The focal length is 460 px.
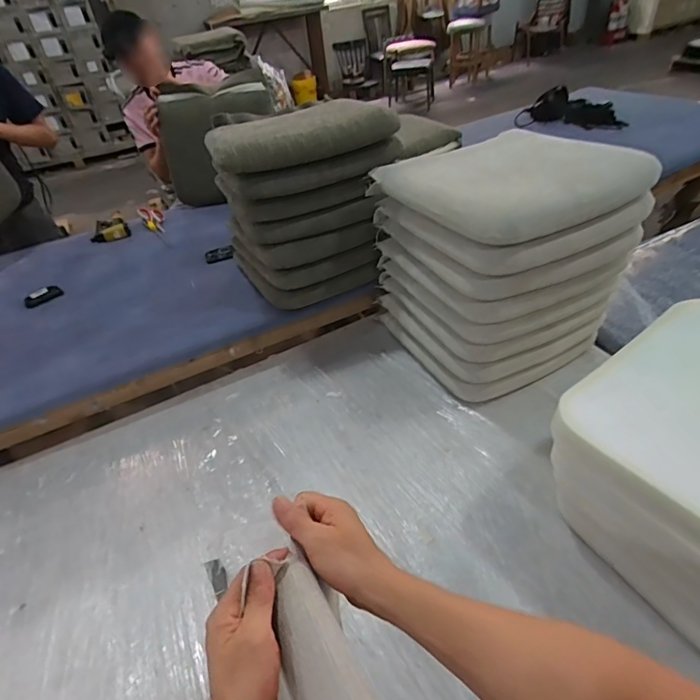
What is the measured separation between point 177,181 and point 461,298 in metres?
1.406

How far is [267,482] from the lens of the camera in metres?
1.011

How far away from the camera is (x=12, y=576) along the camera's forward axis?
3.055 feet

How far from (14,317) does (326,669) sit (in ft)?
4.744

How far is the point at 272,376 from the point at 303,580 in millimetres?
892

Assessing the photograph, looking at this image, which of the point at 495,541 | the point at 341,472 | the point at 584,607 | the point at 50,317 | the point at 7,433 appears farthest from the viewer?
the point at 50,317

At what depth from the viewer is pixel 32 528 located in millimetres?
1003

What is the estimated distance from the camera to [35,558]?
960mm

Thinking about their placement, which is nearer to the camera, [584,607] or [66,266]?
[584,607]

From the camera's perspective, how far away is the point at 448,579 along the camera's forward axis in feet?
2.755

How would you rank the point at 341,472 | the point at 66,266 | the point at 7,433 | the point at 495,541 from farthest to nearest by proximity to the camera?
the point at 66,266
the point at 7,433
the point at 341,472
the point at 495,541

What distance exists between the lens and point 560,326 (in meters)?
1.091

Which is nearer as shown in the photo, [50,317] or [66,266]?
[50,317]

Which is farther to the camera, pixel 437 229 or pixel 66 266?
pixel 66 266

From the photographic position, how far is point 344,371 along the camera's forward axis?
1.270 meters

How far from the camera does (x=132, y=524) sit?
3.328 feet

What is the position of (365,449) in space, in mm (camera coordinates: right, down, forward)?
(37, 234, 1089)

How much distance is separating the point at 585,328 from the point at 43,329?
1475 millimetres

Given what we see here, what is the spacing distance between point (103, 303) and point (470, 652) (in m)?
1.389

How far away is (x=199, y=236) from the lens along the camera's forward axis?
1.712 meters

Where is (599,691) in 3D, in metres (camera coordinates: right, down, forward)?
(0.184, 0.251, 0.341)

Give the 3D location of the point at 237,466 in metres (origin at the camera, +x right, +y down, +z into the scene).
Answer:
(-0.260, 0.269, 1.069)

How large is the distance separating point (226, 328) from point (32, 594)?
0.714 metres
